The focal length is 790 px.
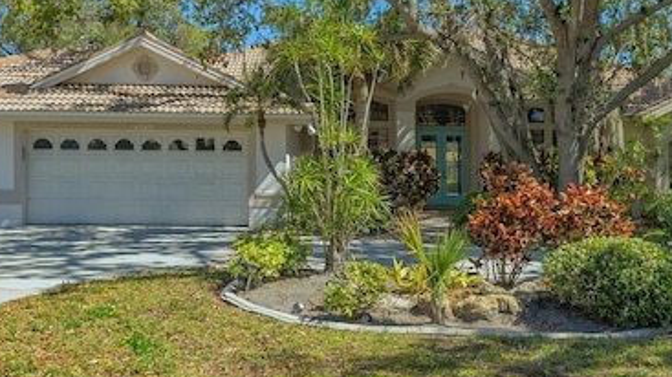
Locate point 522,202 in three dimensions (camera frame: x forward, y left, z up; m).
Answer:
(8.52, -2.05, -0.15)

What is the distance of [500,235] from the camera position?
27.7 ft

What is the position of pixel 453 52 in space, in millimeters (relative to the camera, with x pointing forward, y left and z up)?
(14136, -2126, 2470)

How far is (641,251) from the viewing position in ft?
25.2

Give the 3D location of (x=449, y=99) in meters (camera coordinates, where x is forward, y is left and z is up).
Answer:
(23.33, -3.40, 2.65)

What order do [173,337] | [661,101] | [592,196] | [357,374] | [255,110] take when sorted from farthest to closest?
1. [661,101]
2. [255,110]
3. [592,196]
4. [173,337]
5. [357,374]

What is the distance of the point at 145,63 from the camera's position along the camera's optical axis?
64.9ft

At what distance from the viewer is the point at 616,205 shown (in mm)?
9373

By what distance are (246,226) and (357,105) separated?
420cm

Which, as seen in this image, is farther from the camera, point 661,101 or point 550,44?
point 661,101

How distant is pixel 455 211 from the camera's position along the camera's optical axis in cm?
1579

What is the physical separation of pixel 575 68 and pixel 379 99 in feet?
30.4

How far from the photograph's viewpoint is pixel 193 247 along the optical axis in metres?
14.6

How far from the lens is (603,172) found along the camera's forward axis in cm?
1714

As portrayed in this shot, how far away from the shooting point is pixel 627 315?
7348mm

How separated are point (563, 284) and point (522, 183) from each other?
5.71 feet

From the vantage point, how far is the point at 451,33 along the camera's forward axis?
14171mm

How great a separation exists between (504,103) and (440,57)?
5663 mm

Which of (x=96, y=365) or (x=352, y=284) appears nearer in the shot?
(x=96, y=365)

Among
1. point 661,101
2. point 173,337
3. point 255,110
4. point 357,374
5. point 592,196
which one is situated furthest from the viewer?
point 661,101

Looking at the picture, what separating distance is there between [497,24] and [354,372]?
10.5 meters

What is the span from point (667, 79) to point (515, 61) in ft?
17.6
